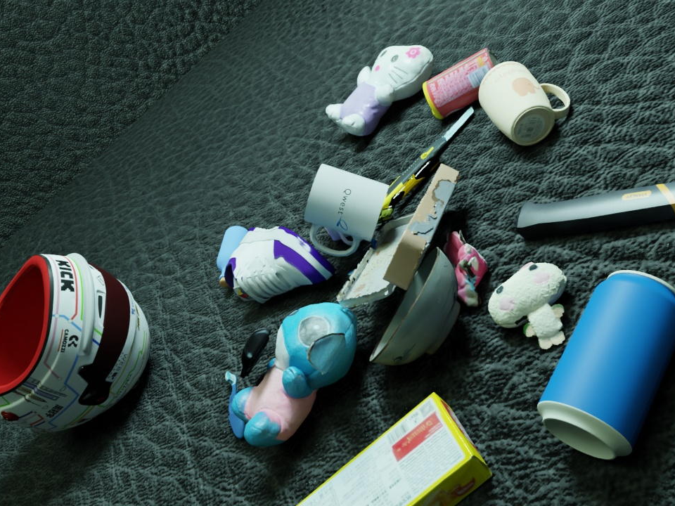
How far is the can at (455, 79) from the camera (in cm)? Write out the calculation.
Opposite edges: (426, 102), (497, 61)
Real size ≈ 13.2 cm
Apparent size = sqrt((497 - 426)^2 + (102 - 61)^2) = 82 px
Focal length ≈ 650 px
Distance from the camera = focal length * real size / apparent size = 650 * 13.2 / 82 = 104.6 cm
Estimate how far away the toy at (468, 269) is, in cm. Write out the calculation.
Opposite edges: (454, 231), (476, 306)
Real size ≈ 9.3 cm
Apparent size = sqrt((476 - 454)^2 + (306 - 231)^2) = 78 px
Distance from the camera = focal length * real size / apparent size = 650 * 9.3 / 78 = 77.5 cm
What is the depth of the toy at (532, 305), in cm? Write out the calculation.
Opposite edges: (542, 262), (542, 349)
Real size ≈ 9.1 cm
Apparent size = 349 - 262 = 87 px
Distance from the camera = focal length * real size / apparent size = 650 * 9.1 / 87 = 68.0 cm
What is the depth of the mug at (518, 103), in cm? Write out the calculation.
Opposite edges: (484, 75), (553, 127)
Real size ≈ 11.8 cm
Apparent size = sqrt((553 - 484)^2 + (127 - 75)^2) = 86 px
Distance from the camera = focal length * real size / apparent size = 650 * 11.8 / 86 = 89.2 cm
